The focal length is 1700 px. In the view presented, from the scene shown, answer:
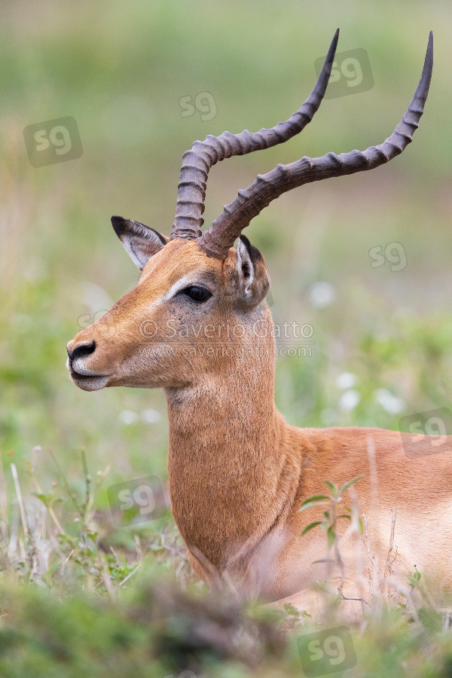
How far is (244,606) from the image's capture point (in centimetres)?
693

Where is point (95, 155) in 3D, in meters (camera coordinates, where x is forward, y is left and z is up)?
(34.91, 2.68, 3.76)

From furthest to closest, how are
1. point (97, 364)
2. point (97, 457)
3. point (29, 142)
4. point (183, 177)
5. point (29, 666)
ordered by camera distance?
point (29, 142) → point (97, 457) → point (183, 177) → point (97, 364) → point (29, 666)

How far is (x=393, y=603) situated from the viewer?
834 cm

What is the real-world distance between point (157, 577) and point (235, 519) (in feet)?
5.32

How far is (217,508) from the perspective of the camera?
9.30 metres

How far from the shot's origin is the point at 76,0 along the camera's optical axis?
1788 inches

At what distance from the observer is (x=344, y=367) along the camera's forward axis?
1819 cm

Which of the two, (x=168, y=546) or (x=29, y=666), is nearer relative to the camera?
(x=29, y=666)

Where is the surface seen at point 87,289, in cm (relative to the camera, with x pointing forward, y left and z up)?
(2094, 170, 61)

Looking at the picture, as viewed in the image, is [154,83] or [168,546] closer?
[168,546]

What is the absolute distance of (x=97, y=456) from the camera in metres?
15.4

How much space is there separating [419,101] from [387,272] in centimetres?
1801

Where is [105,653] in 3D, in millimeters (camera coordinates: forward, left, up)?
(5871, 414, -1083)

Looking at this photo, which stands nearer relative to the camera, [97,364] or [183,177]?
[97,364]

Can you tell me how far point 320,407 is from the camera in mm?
15852

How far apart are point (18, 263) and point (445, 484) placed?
33.1 ft

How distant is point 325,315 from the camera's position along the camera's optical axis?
21.8 meters

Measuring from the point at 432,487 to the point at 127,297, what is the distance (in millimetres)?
2050

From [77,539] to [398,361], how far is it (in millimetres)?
6086

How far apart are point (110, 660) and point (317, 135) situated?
1193 inches

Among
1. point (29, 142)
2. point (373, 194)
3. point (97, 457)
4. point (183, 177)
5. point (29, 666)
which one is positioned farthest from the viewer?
point (373, 194)

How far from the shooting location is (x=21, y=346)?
16516mm
